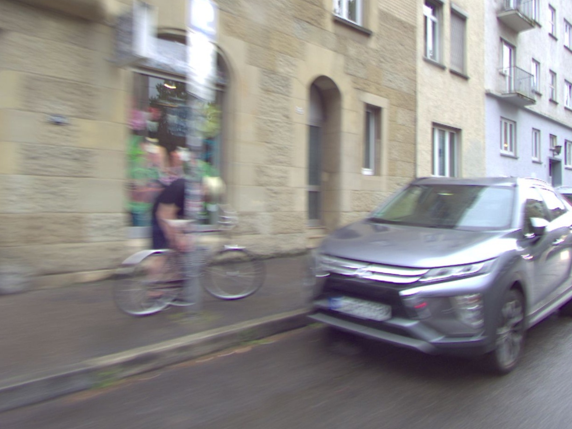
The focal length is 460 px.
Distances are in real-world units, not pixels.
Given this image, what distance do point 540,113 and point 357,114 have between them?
1270cm

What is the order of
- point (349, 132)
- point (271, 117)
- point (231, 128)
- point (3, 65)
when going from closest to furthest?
point (3, 65), point (231, 128), point (271, 117), point (349, 132)

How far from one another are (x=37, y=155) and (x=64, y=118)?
1.95 feet

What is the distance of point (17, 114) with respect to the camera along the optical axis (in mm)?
5322

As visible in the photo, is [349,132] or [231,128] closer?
[231,128]

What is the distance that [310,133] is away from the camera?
1037cm

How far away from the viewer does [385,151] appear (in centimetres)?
1141

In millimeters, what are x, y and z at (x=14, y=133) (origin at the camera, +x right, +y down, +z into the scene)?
(-3330, -949, 5310)

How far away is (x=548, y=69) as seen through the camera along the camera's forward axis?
66.6 feet

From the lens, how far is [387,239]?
4.20 meters

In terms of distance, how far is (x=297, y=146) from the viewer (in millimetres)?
9045

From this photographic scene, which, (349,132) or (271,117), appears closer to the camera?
(271,117)

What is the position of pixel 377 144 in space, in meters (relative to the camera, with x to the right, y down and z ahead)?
(2.19, -1.65, 11.42)

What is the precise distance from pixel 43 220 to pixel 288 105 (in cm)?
494

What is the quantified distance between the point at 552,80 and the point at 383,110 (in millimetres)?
13332

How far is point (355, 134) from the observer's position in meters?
10.4

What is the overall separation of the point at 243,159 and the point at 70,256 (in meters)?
3.38

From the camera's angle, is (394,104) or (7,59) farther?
(394,104)

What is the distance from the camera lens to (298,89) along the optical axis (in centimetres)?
900

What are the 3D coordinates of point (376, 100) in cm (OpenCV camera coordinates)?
(210, -258, 1099)

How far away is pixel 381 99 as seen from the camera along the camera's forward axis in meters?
11.2

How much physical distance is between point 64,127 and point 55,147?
28cm

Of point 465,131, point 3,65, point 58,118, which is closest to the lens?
point 3,65
